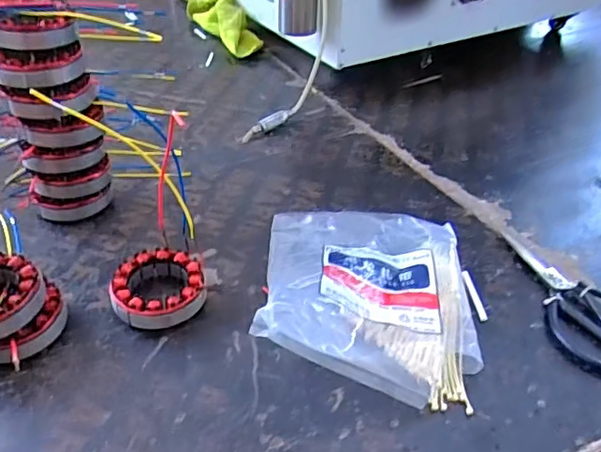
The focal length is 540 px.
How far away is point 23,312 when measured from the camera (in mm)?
441

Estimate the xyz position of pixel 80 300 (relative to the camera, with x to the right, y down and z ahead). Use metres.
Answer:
(-0.214, 0.072, 0.519)

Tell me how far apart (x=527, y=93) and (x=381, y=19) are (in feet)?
1.06

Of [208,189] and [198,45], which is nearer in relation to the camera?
[208,189]

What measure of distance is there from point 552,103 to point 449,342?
27.29 inches

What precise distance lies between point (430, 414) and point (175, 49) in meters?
0.84

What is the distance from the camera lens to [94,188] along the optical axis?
602 mm

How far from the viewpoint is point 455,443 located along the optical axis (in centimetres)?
41.7

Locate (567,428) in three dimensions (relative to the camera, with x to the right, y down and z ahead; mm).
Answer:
(216, 163, 432)

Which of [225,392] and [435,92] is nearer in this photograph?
[225,392]

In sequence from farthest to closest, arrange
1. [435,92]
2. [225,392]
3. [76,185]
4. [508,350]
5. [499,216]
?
1. [435,92]
2. [499,216]
3. [76,185]
4. [508,350]
5. [225,392]

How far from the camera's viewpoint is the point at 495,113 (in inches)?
35.85

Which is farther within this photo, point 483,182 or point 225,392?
point 483,182

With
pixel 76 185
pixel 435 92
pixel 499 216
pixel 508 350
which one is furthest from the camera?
pixel 435 92

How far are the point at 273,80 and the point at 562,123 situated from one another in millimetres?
514

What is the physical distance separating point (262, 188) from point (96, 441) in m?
0.36

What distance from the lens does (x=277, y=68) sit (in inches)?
38.63

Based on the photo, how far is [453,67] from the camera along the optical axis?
3.414 ft

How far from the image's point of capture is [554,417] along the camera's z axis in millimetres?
440

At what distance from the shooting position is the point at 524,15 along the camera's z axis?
1.08 metres

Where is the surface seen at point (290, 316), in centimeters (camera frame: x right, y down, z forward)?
(-0.8, 7.2, 42.7)

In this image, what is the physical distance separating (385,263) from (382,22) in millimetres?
515

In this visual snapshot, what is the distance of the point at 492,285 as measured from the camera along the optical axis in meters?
0.56
